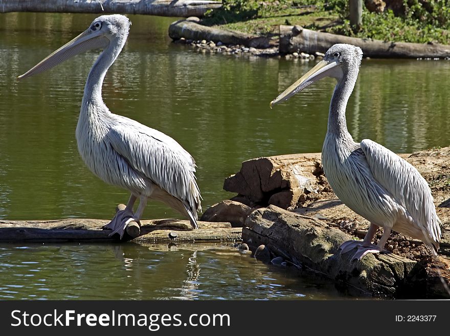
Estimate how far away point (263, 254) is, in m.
11.055
